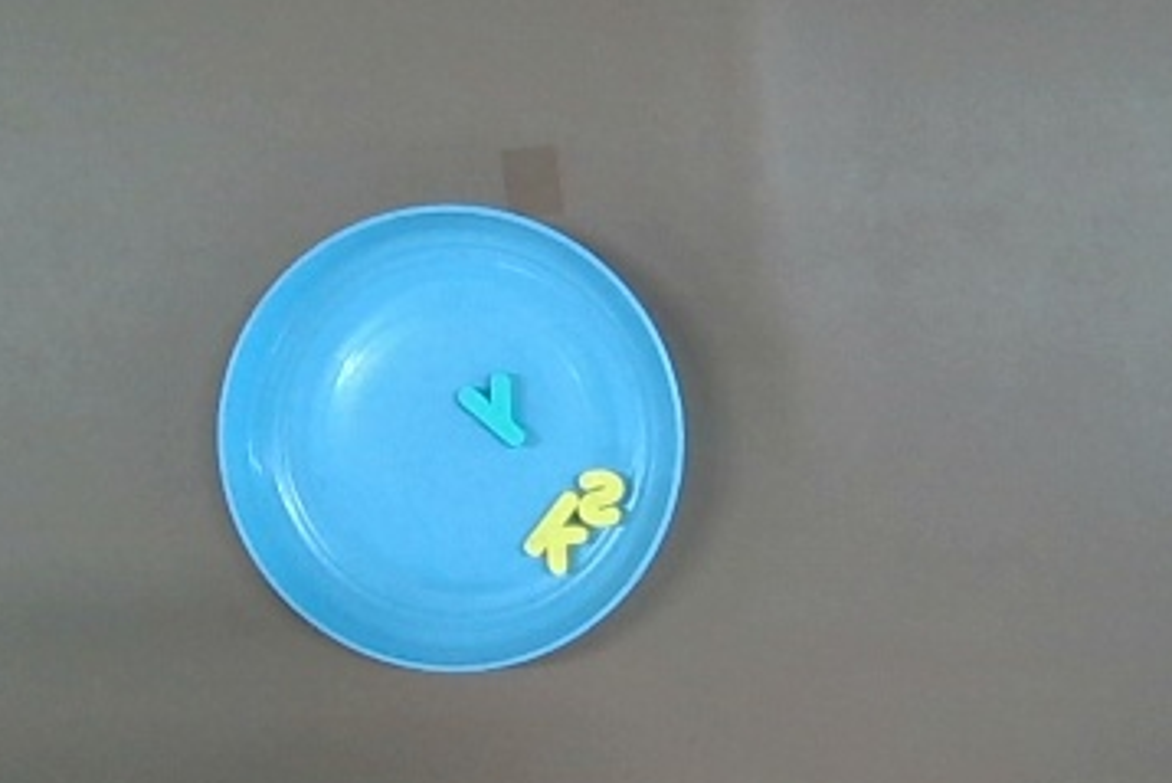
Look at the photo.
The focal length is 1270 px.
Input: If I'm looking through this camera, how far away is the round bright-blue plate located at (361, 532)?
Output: about 56.1 cm
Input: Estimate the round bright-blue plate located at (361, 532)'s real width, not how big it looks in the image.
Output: about 19.9 cm
